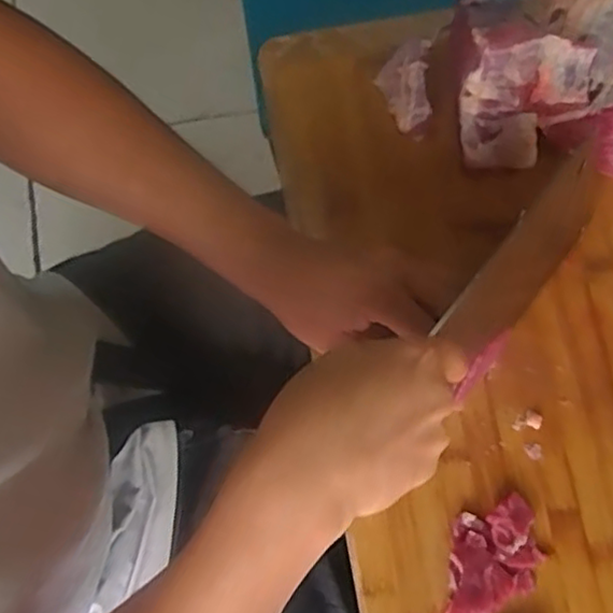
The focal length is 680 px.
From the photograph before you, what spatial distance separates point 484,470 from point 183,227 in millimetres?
249

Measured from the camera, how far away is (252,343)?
0.65 metres

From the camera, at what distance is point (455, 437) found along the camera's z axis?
0.44 meters

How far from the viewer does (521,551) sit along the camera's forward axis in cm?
40.5

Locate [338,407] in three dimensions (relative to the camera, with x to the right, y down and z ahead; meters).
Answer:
(0.014, 0.044, 0.295)

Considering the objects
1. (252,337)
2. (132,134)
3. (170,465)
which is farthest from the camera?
(252,337)

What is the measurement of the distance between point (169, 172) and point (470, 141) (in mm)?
210

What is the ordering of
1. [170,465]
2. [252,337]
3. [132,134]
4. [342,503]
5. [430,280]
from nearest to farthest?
[342,503] < [430,280] < [132,134] < [170,465] < [252,337]

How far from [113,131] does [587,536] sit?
39.1cm

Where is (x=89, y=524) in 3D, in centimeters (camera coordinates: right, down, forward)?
(-13.0, 13.4, 42.7)

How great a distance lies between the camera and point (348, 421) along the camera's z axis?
0.29 m

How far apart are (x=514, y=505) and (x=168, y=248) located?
422 mm

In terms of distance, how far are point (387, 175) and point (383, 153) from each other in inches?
0.77

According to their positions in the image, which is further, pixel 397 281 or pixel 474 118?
pixel 474 118

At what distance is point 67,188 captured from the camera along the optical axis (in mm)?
461

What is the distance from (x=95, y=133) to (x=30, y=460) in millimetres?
201

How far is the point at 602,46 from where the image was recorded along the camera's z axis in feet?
1.57

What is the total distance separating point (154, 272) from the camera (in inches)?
26.36

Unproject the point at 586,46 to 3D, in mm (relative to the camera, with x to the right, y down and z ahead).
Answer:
(194, -178, 475)

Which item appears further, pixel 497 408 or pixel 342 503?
pixel 497 408

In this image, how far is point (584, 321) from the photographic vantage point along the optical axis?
1.512 ft

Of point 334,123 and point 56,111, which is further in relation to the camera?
point 334,123

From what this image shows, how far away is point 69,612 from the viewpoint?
0.40m
